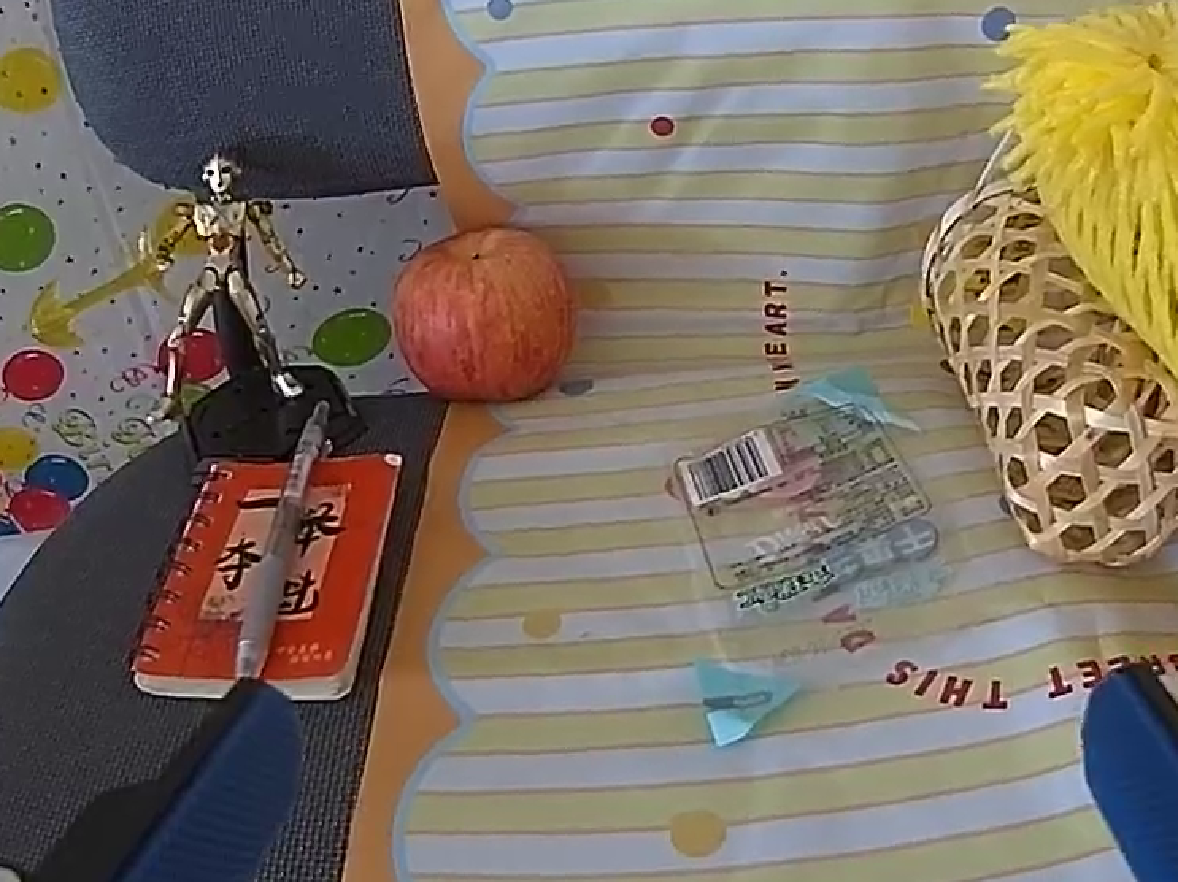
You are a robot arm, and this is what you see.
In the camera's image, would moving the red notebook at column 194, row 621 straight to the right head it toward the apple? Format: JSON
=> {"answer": "yes"}
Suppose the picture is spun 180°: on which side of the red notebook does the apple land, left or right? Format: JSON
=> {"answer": "left"}
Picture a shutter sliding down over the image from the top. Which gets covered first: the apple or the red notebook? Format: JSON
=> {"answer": "the apple"}
